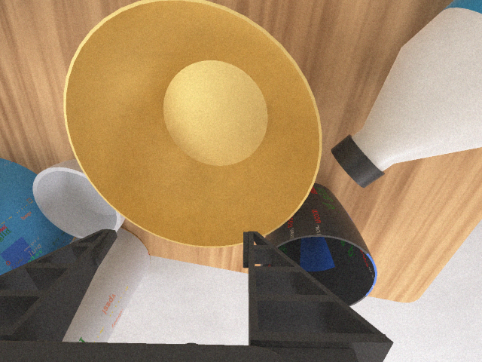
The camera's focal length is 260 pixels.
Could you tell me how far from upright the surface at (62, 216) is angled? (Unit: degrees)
6
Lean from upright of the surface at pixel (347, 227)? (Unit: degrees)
5
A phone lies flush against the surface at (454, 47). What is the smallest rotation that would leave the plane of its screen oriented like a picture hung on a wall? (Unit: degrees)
36
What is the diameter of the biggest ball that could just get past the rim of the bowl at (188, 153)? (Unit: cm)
12.7
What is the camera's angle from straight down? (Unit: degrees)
31
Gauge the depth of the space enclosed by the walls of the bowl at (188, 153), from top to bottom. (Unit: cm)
6.0
